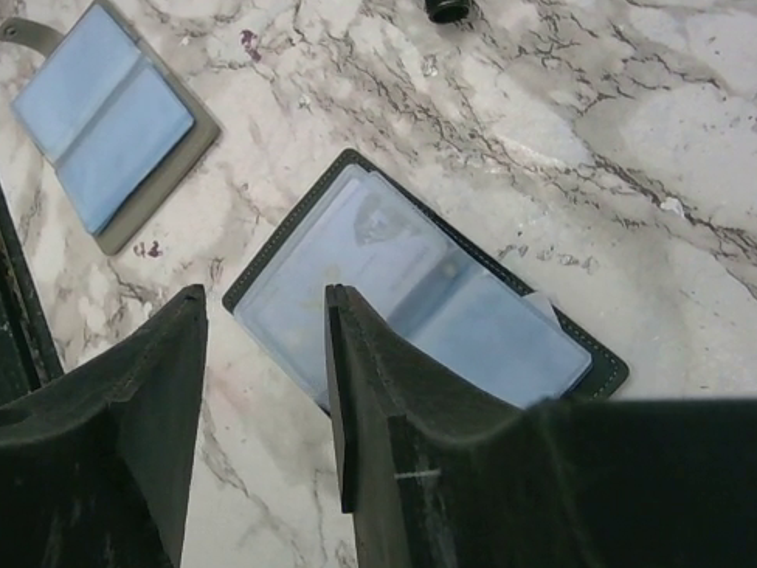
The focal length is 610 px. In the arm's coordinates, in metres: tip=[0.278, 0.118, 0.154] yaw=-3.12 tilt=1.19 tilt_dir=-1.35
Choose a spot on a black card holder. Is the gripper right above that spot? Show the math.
Black card holder: pixel (605, 376)
Where the gripper would land: (424, 341)
Error right in the image ≈ 0.071 m
Error up in the image ≈ -0.018 m
Image right, in the arm's axes = (cos(yaw), sin(yaw)) = (cos(-3.12), sin(-3.12)) = (-1.000, -0.022)
Image up, in the arm's axes = (-sin(yaw), cos(yaw)) = (0.022, -1.000)
Move = error right · image right + error up · image up = 0.071 · (-1.000, -0.022) + (-0.018) · (0.022, -1.000) = (-0.071, 0.016) m
New position = tip + move = (0.278, 0.118) + (-0.071, 0.016) = (0.207, 0.134) m
Distance to move = √((-0.071)² + 0.016²) = 0.073 m
Lined up (within 0.02 m)? 0.073 ≥ 0.02, so no
